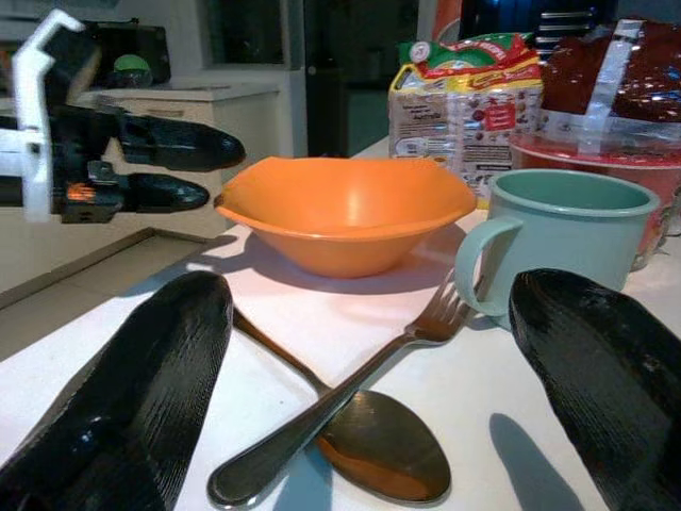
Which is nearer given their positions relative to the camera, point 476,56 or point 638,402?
point 638,402

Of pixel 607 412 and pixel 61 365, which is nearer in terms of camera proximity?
pixel 607 412

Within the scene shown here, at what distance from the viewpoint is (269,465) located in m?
0.166

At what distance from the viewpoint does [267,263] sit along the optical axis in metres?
0.332

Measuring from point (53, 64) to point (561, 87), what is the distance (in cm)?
38.8

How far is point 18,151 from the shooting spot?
0.685 ft

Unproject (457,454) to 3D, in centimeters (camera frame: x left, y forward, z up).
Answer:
(-4.7, 17.6, -8.2)

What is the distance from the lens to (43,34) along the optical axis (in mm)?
235

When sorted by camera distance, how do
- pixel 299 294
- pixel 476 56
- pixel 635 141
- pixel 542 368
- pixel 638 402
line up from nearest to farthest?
pixel 638 402 < pixel 542 368 < pixel 299 294 < pixel 635 141 < pixel 476 56

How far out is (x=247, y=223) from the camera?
0.840 feet

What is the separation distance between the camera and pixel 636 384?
0.204 ft

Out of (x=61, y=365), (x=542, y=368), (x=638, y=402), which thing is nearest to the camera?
(x=638, y=402)

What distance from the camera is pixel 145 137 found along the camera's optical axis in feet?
0.771

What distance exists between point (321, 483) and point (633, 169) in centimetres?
25.8

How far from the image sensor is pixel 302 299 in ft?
0.928

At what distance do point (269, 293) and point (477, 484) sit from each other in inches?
6.79

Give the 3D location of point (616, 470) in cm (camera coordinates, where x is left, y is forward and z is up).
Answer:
(-4.4, 7.0, -3.5)

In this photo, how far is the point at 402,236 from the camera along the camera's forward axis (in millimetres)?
247

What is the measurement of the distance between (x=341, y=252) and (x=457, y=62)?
0.326 metres

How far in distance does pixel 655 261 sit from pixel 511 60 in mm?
223

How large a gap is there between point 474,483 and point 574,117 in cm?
33.9

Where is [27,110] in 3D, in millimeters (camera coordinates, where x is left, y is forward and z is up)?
(155, 214, 70)

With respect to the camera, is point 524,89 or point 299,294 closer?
point 299,294
